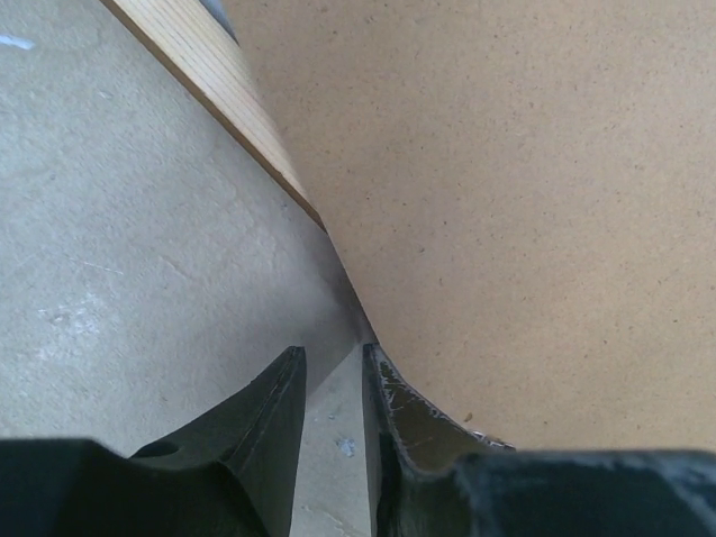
> How far off is the point at (546, 254) from whoever took this picture?
1: 43 mm
2: 109 mm
3: 69 mm
4: 174 mm
4
> Camera-wise, the point at (190, 100) or the point at (510, 114), which is closer?
1: the point at (510, 114)
2: the point at (190, 100)
2
> Work out how far the point at (252, 388) is from the camera's viewpoint.
1: 65 mm
2: 40 mm
3: 104 mm
4: 168 mm
3
> Give the depth of the point at (25, 191) relative to the camera.
1: 39 mm
2: 70 mm
3: 125 mm
3
